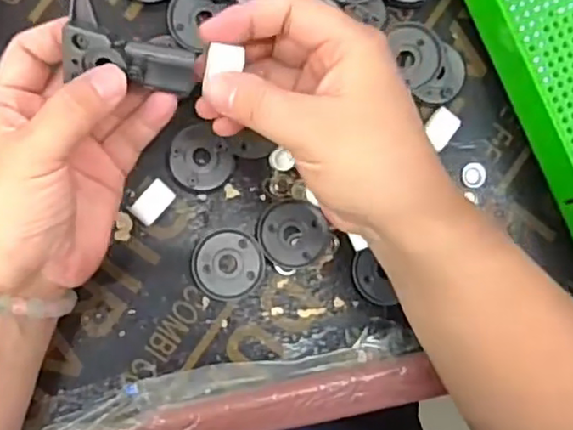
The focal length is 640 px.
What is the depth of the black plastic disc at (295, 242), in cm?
39.1
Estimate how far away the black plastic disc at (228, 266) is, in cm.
38.9
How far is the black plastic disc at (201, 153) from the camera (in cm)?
38.7
